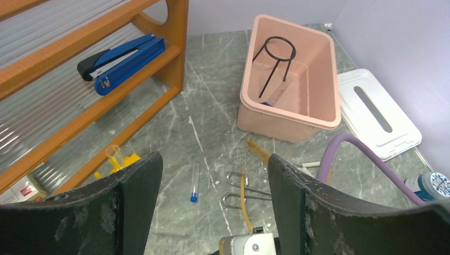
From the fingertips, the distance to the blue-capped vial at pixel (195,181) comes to 14.3 inches.
